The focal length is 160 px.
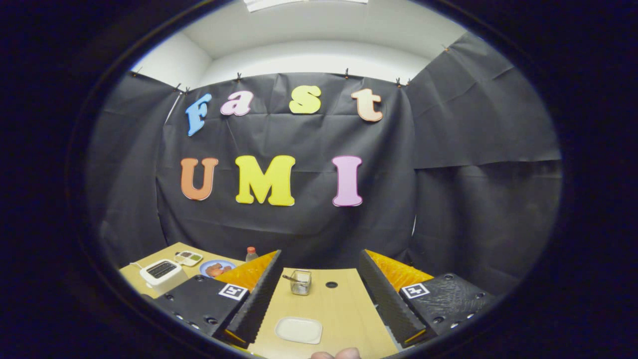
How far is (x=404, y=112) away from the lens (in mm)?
837

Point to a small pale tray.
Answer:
[188,258]

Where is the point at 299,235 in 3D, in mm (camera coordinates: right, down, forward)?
(-135, 341, 856)

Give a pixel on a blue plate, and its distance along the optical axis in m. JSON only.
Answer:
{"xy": [209, 264], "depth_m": 0.563}

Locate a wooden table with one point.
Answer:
(344,309)

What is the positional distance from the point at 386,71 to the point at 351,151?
2.868 feet

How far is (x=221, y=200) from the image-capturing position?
837 millimetres

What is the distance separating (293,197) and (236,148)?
0.494 meters

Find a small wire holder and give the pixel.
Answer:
(300, 281)

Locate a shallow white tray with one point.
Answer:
(299, 330)

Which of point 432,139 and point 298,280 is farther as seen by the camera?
point 432,139

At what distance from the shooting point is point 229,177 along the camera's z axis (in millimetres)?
852

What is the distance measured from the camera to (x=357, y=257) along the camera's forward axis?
2.894ft

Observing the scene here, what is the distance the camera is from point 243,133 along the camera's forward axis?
84.8 centimetres

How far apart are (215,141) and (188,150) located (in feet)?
0.817

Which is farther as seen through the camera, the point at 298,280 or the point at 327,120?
the point at 327,120

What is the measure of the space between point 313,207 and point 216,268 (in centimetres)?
67.2

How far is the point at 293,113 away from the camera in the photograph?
872 millimetres

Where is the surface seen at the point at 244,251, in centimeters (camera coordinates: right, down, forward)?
(-49.5, 49.4, 83.1)

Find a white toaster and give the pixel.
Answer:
(162,273)

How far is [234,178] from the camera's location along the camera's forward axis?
856 millimetres

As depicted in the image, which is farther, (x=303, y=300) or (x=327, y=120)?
(x=327, y=120)

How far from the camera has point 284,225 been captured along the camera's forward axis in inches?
33.72
